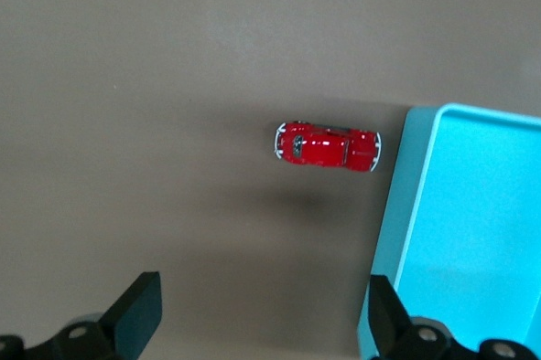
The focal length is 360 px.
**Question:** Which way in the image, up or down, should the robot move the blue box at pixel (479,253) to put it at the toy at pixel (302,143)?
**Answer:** up

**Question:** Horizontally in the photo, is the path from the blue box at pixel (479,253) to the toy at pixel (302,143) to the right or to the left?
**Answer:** left

